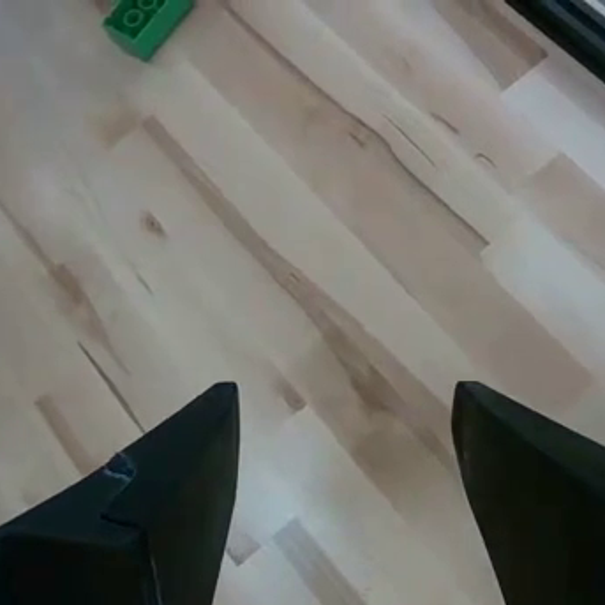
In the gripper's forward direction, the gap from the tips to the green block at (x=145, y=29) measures 34 centimetres.
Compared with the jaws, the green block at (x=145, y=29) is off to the left.
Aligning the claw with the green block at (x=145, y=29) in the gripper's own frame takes 12 centimetres to the left and 10 centimetres up.
